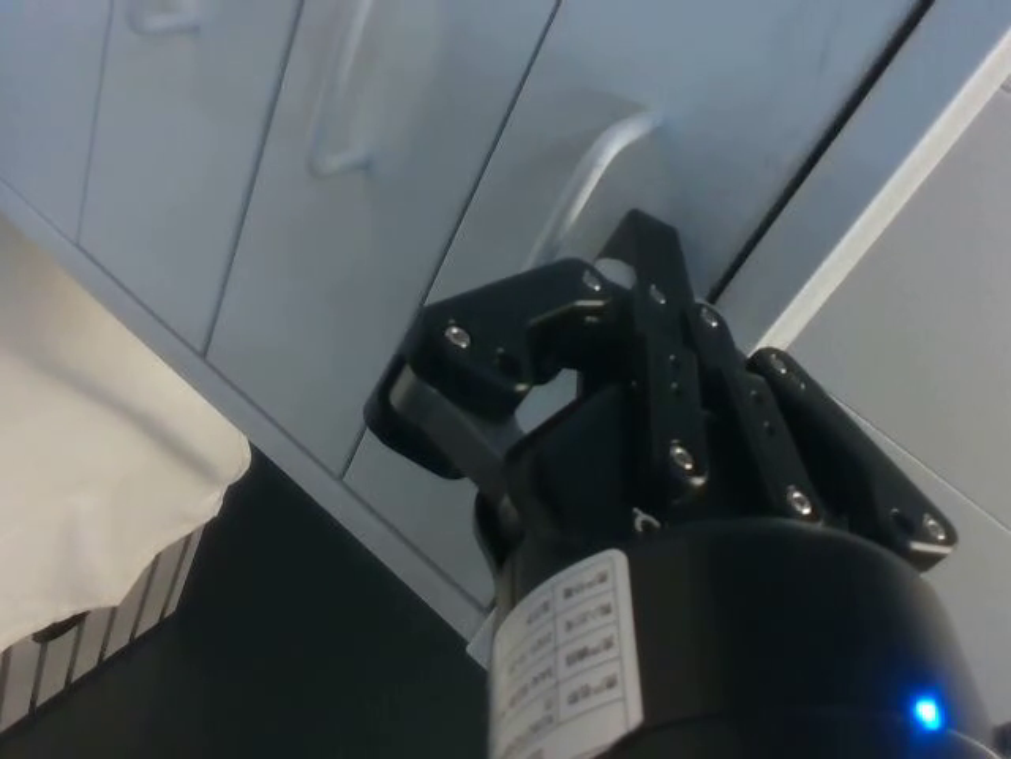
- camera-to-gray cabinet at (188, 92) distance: 33.0 cm
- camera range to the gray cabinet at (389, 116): 28.6 cm
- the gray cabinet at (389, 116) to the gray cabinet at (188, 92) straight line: 8.8 cm
